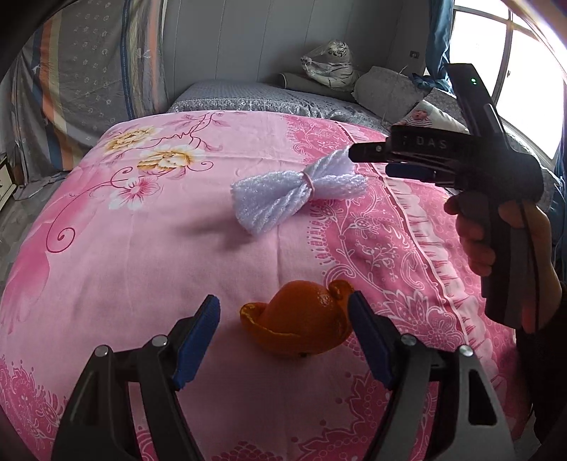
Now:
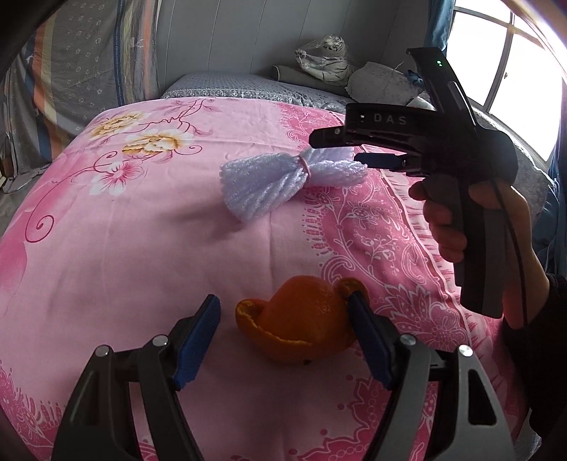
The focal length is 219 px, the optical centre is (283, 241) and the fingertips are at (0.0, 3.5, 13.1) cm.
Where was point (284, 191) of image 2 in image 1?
[290, 206]
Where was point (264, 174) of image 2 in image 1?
[271, 191]
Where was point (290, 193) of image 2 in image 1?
[295, 208]
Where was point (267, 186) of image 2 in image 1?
[274, 202]
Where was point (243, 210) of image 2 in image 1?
[253, 225]
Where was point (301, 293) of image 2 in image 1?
[296, 295]
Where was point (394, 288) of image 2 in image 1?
[392, 294]
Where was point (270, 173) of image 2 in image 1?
[276, 190]
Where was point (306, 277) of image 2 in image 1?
[303, 281]
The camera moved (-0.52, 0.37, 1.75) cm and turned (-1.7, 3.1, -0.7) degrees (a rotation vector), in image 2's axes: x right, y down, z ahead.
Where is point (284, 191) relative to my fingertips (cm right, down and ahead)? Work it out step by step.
In image 1: (290, 206)
Lens distortion: small
With the camera's turn undone = (290, 206) rotated by (1.7, -3.1, 0.7) degrees = (279, 199)
Parallax in y = 199 - 191 = 8 px, too small to triangulate
Depth by eye: about 17.3 cm
Right of the camera = (x - centre x) * depth / focal length = (284 - 283) * 17.3 / 219 = 0.1 cm
Down from the camera = (y - centre y) * depth / focal length = (191 - 241) * 17.3 / 219 = -3.9 cm
Offset = (right, down, depth) - fingertips = (0.1, -3.9, 17.3) - (0.0, 3.5, 13.1) = (0.1, -7.4, 4.2) cm
Would closing now pinch that exact spot? no
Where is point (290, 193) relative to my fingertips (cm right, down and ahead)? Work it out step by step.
In image 1: (295, 208)
Lens distortion: small
With the camera's turn undone = (295, 208) rotated by (1.7, -3.1, 0.7) degrees = (284, 201)
Parallax in y = 201 - 193 = 8 px, too small to triangulate
Depth by eye: about 17.7 cm
Right of the camera = (x - centre x) * depth / focal length = (290 - 283) * 17.7 / 219 = 0.6 cm
Down from the camera = (y - centre y) * depth / focal length = (193 - 241) * 17.7 / 219 = -3.9 cm
Offset = (right, down, depth) - fingertips = (0.6, -3.9, 17.7) - (0.0, 3.5, 13.1) = (0.6, -7.4, 4.6) cm
Would closing now pinch that exact spot? no
